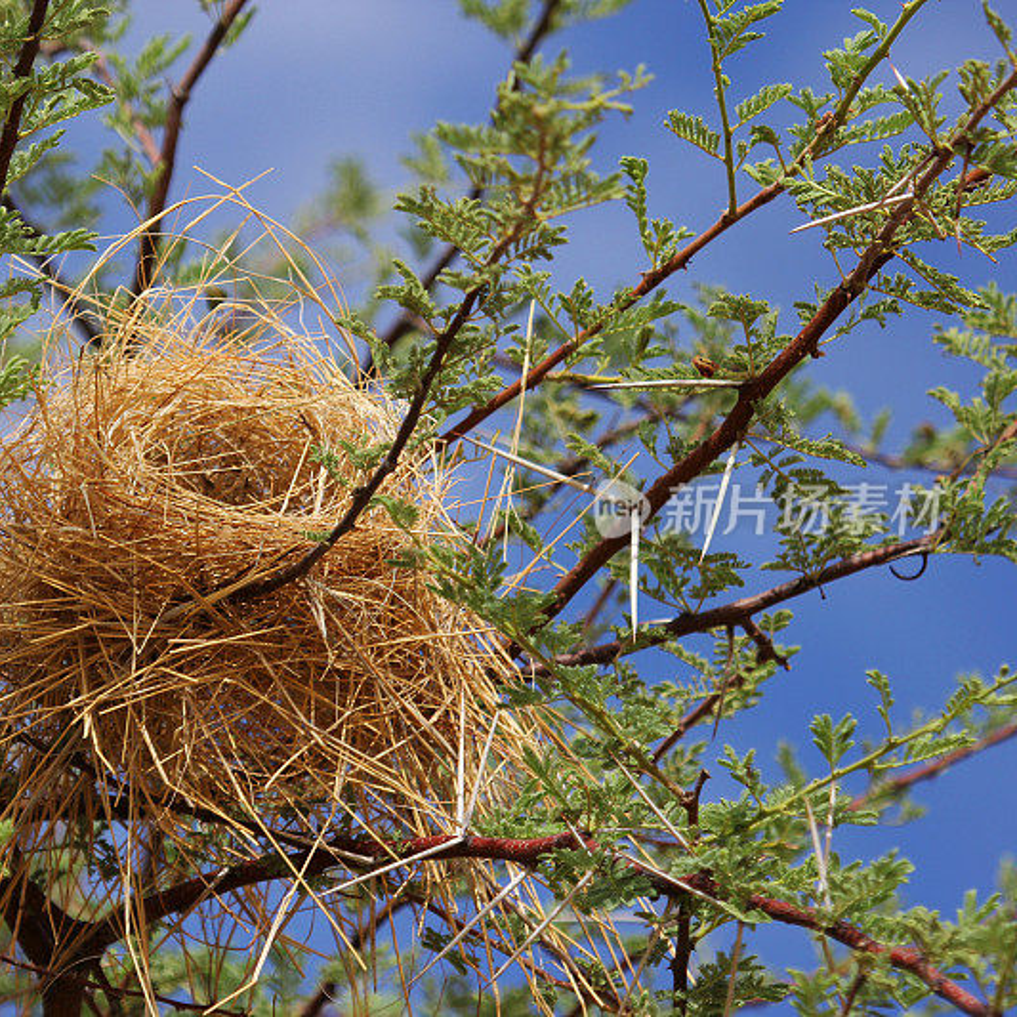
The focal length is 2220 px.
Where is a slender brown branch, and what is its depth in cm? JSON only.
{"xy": [748, 603], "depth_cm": 72.3}
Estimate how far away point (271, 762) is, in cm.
74.1
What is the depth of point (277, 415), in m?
0.788
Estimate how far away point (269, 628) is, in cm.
71.5
